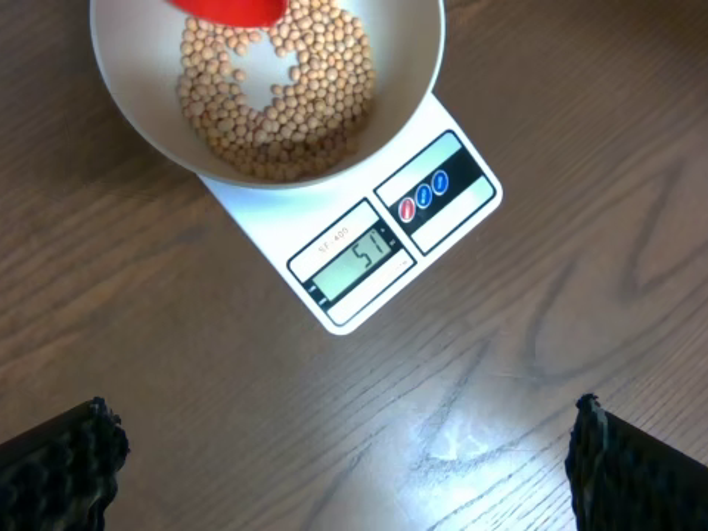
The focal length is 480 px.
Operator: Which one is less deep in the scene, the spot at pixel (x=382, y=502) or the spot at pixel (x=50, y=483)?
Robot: spot at pixel (x=50, y=483)
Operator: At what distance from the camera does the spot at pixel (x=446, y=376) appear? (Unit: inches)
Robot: 12.9
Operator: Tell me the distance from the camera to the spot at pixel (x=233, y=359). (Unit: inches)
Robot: 12.4
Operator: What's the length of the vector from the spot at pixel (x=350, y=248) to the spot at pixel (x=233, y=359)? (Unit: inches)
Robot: 4.2
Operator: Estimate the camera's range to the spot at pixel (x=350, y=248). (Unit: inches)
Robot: 12.2
